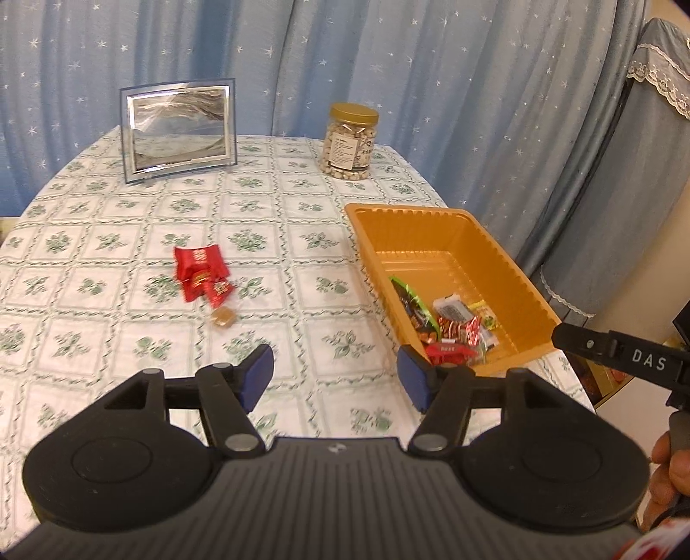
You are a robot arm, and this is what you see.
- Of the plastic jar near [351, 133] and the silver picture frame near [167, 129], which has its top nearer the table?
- The plastic jar
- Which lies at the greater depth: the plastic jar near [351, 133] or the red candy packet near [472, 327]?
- The plastic jar
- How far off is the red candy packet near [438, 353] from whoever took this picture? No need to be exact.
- About 0.27 m
